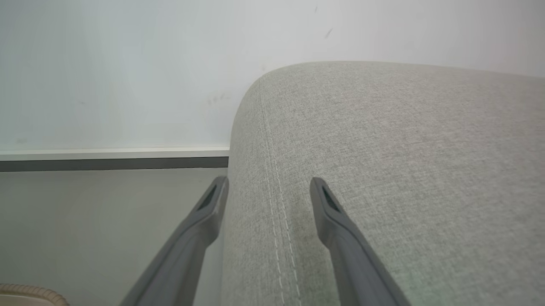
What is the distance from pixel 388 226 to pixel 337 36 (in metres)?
0.428

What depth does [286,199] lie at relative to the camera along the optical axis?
0.423ft

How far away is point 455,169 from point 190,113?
1.607ft

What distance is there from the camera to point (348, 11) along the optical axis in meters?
0.374

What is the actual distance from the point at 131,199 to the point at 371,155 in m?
0.556

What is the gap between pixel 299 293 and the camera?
0.306 ft

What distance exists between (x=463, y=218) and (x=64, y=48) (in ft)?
1.975

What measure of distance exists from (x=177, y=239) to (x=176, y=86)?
1.483 ft

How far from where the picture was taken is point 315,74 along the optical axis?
9.36 inches

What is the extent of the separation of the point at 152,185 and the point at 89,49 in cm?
31.8

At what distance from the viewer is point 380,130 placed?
15.0 centimetres

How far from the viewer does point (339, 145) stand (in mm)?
145

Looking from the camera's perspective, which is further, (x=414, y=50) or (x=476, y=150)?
(x=414, y=50)

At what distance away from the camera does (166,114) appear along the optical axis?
47.7 centimetres

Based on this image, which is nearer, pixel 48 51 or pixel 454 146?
pixel 454 146

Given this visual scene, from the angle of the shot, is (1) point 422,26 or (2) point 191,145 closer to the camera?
(1) point 422,26

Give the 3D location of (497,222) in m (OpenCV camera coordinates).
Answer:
(0.110, 0.026, 0.093)

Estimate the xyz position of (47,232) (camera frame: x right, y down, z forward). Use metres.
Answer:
(-0.481, 0.136, 0.414)

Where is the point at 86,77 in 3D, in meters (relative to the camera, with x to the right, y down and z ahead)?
(-0.375, -0.187, 0.398)

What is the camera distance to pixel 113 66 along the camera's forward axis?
1.288ft

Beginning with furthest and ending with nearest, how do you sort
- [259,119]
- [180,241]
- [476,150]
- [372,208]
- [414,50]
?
[414,50] → [259,119] → [476,150] → [372,208] → [180,241]

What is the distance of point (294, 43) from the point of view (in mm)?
404

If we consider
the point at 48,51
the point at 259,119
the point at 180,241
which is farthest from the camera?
the point at 48,51
